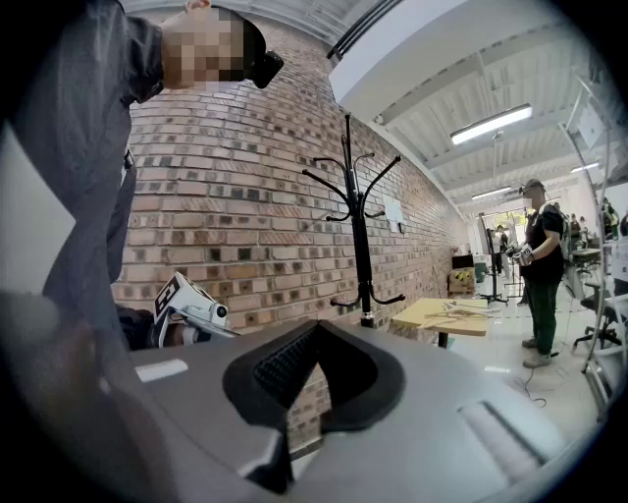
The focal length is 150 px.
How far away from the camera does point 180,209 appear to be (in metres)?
0.408

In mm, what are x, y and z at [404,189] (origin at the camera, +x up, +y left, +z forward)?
(610, -902, 1343)

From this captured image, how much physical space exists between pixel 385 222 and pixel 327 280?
659 millimetres

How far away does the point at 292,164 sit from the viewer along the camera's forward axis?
2.222 ft

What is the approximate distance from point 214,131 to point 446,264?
3097 mm

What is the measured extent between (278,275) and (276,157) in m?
0.546

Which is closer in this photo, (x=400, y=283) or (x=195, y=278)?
(x=195, y=278)

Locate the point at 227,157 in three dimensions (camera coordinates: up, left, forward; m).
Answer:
(0.381, 0.376, 0.512)

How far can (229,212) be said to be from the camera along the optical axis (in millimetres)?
504

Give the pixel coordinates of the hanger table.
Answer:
(444,317)

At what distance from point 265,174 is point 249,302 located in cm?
53.1

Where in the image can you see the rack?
(358,237)

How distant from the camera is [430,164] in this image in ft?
7.233

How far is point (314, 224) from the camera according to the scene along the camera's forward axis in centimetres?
69.9

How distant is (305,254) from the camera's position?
2.140 ft

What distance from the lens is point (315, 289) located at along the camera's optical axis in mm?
654

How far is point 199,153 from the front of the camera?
0.450 metres

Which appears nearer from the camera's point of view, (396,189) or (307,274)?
(307,274)

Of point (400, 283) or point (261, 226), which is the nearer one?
point (261, 226)
